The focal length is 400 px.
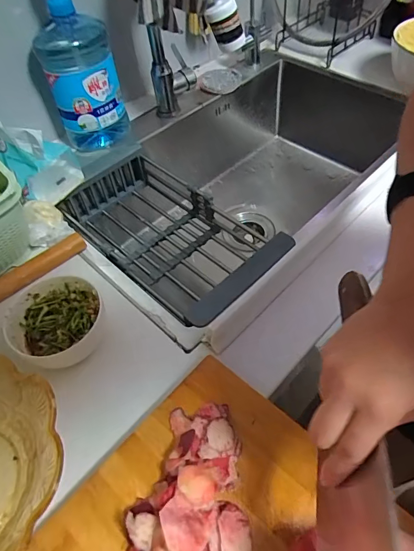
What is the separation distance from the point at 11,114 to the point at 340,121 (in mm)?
823

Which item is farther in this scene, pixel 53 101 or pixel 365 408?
pixel 53 101

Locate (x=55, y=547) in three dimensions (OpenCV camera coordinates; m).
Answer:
(-0.125, 0.226, 0.345)

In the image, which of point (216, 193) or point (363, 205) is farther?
point (216, 193)

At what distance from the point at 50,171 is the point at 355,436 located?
542mm

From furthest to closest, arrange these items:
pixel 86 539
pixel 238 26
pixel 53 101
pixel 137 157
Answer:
pixel 137 157
pixel 53 101
pixel 238 26
pixel 86 539

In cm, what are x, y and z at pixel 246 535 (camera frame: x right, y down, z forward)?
(3.3, 21.6, 33.8)

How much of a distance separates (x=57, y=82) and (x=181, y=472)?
0.57 metres

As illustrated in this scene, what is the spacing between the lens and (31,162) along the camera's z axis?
0.59 m

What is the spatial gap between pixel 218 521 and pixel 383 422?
7.13 inches

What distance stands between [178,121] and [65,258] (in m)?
0.38

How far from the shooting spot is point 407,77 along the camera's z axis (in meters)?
0.76

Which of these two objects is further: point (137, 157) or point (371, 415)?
point (137, 157)

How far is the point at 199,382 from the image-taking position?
42.5cm

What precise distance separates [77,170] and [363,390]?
0.56 m

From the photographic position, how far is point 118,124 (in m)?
0.74

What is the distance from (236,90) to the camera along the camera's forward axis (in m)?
0.82

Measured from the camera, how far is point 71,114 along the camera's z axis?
2.155 ft

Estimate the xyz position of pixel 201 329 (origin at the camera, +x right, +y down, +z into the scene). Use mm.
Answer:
(-6, 65, 483)

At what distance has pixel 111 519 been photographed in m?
0.35

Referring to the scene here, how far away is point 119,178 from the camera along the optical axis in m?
0.73

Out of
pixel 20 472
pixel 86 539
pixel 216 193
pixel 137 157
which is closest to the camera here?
pixel 86 539

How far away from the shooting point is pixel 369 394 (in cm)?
24.1
